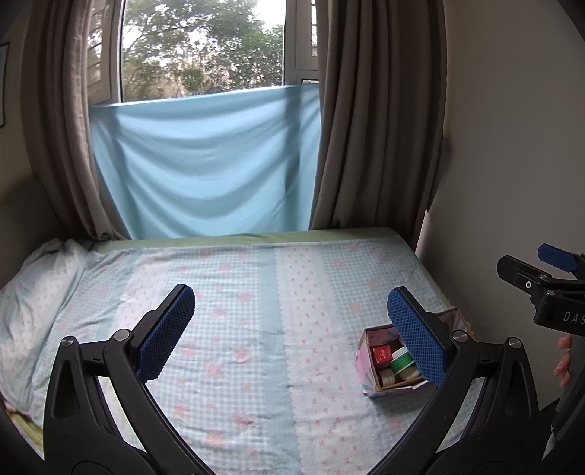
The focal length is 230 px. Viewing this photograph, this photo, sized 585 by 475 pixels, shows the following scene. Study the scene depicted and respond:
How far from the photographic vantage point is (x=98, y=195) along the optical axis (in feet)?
2.667

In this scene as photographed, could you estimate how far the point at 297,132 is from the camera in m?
0.984

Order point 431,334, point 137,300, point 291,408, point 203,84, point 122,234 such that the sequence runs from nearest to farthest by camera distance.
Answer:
point 431,334
point 291,408
point 137,300
point 203,84
point 122,234

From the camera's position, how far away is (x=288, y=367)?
1.792 ft

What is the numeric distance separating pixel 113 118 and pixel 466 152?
1.624 m

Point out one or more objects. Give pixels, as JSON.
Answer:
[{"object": "pillow", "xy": [28, 303]}]

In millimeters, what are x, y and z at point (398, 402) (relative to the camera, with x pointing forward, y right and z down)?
(429, 270, 430)

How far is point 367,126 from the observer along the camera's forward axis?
81.8 cm

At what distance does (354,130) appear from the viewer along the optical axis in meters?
0.797

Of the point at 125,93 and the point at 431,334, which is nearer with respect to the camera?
the point at 431,334

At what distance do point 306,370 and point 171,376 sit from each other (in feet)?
1.220

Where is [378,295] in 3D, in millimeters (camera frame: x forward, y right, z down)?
(729, 290, 201)

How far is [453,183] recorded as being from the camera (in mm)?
794

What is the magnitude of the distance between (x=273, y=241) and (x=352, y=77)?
0.726 meters

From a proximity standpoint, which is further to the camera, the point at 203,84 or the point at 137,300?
the point at 203,84

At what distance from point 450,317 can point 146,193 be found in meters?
1.439

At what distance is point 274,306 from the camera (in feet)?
2.325

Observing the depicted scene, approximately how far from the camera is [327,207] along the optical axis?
3.339 ft
